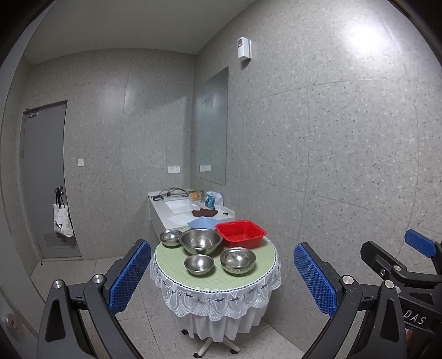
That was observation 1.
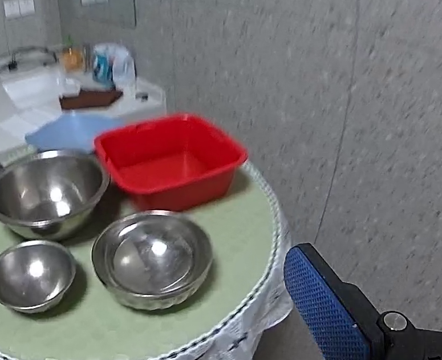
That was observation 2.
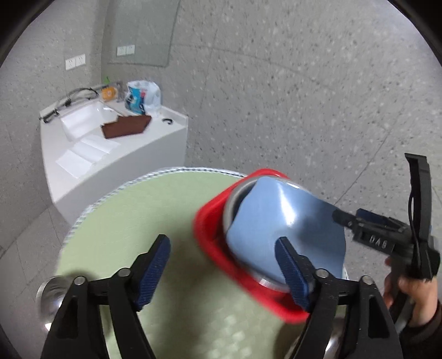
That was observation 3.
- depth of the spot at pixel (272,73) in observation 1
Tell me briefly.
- The depth is 35.6 in.
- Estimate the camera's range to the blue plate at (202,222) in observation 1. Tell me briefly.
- Looks like 40.8 in.
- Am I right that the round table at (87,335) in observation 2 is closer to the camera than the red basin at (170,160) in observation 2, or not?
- Yes.
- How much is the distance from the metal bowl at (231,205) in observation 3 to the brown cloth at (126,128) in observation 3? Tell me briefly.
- Straight line: 23.7 in.
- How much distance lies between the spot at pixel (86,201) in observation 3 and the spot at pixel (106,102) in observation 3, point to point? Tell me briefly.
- About 30.8 in.
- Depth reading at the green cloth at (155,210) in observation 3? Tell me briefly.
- Estimated at 12.2 in.
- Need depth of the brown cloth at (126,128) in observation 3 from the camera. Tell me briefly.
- Its depth is about 22.7 in.
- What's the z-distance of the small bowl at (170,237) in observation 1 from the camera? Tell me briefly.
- That's 32.3 in.
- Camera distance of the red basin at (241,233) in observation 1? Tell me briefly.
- Maybe 38.3 in.
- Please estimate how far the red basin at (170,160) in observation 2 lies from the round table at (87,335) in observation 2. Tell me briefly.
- Approximately 16.0 in.
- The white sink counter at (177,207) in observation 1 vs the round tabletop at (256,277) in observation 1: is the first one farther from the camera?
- Yes.
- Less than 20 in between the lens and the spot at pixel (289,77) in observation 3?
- Yes.
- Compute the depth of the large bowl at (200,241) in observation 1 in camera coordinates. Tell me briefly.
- 32.1 in from the camera.
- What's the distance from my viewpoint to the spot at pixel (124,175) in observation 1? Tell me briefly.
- Estimated at 75.0 in.
